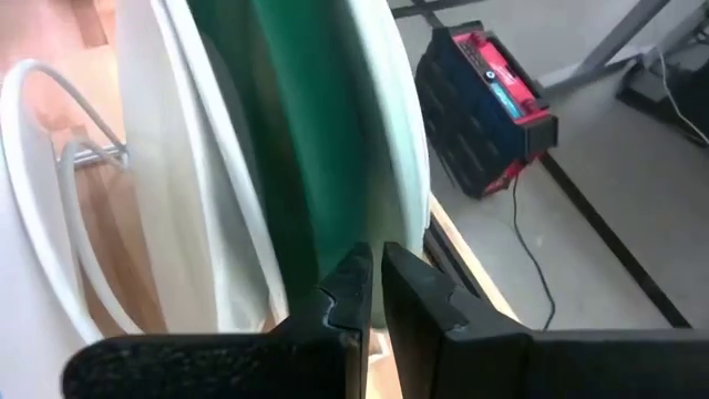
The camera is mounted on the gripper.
[INFO] the point at [526, 111]/the point at [62, 330] closer to camera: point at [62, 330]
[INFO] the point at [609, 207]/the point at [397, 328] closer to camera: point at [397, 328]
[INFO] the point at [670, 47]/the point at [490, 249] closer to camera: point at [490, 249]
[INFO] depth at the point at [104, 67] (mm): 370
